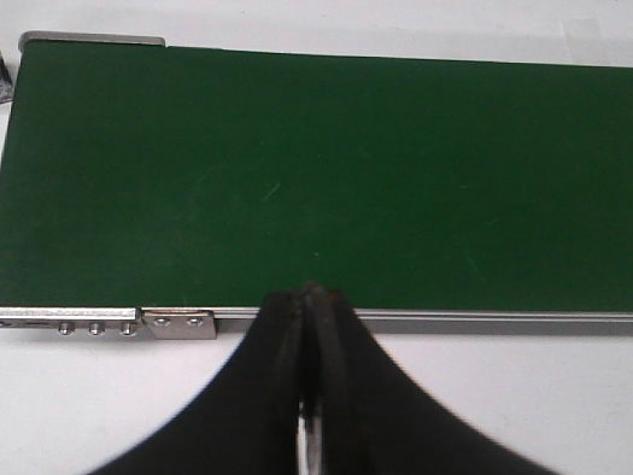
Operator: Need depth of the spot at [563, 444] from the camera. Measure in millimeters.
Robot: Somewhere near 354 mm.
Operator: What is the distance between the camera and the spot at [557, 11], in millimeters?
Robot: That's 456 mm.
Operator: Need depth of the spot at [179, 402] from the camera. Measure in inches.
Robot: The spot at [179, 402] sits about 13.2 in away.
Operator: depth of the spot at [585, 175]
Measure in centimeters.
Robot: Around 33.2 cm.
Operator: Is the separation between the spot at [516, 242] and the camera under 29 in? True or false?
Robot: true
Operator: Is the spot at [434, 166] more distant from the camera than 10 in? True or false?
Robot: true
